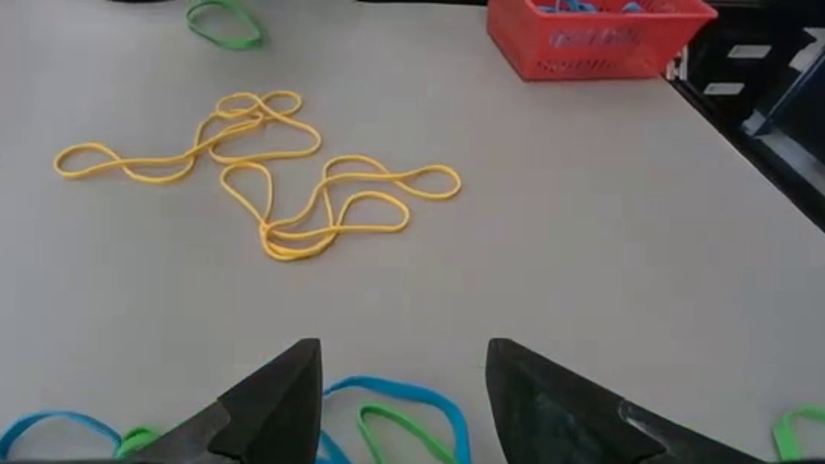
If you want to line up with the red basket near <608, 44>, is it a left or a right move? Right
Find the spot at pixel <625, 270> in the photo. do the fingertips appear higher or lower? Lower
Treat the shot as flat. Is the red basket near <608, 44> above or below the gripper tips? Above
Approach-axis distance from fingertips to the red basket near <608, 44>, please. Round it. Approximately 32 cm
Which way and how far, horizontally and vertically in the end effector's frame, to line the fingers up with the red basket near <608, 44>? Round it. Right: 18 cm / up: 10 cm
